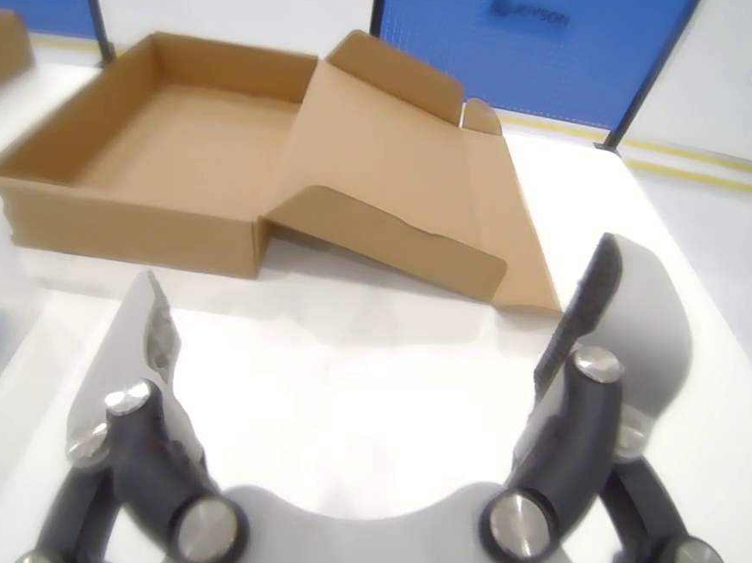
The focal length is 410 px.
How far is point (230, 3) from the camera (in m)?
2.111
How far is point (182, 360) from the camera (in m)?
0.286
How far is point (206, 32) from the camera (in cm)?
222.8
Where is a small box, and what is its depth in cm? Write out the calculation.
Location: (190, 146)
Endpoints: (45, 123), (516, 180)
Size in pixels = sqrt((516 - 45)^2 + (180 - 123)^2) = 474 px
True size ≈ 48.9 cm
Distance from the camera = focal length * true size / size in pixels = 410 * 48.9 / 474 = 42.3 cm
